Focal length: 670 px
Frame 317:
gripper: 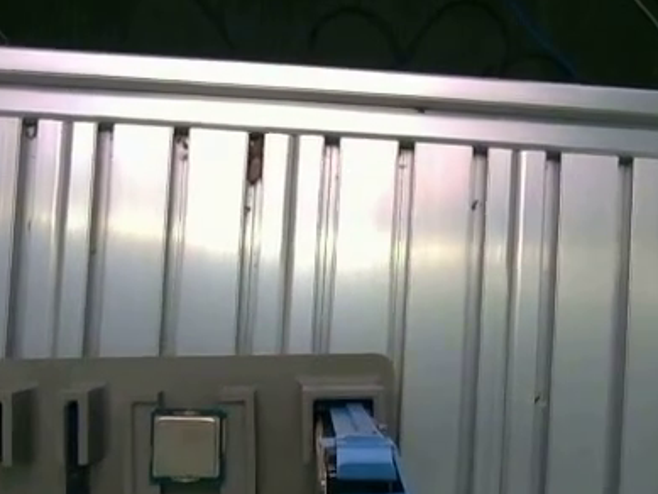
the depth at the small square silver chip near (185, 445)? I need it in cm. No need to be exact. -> 32 cm
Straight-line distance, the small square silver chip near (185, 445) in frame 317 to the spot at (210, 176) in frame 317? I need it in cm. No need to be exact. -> 14 cm
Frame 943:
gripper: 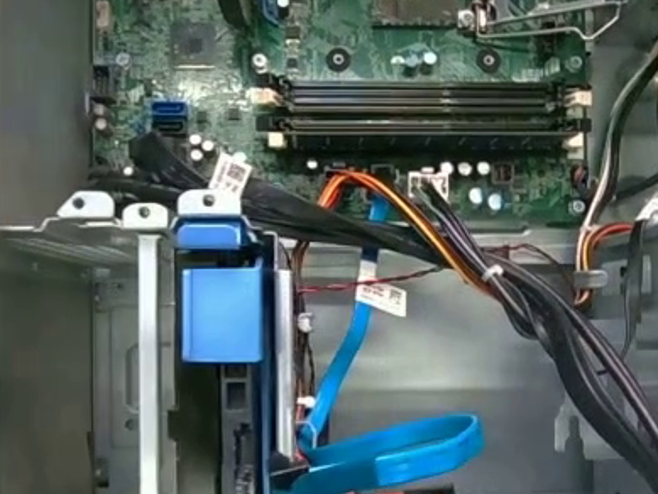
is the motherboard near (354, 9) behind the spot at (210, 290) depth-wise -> Yes
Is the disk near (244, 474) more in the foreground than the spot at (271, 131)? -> Yes
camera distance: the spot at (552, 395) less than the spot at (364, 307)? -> No
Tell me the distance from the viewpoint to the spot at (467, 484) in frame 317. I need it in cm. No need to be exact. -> 34 cm
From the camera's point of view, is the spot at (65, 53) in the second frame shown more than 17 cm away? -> Yes
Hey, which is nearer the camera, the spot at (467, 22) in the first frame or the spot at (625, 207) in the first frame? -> The spot at (625, 207) in the first frame
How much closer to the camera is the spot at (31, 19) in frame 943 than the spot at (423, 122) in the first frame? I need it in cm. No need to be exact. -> 11 cm
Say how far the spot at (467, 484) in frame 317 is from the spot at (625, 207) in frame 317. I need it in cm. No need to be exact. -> 17 cm
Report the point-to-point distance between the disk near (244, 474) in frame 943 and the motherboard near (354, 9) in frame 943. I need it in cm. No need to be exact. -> 24 cm
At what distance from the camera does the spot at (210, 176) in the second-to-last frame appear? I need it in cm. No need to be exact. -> 36 cm
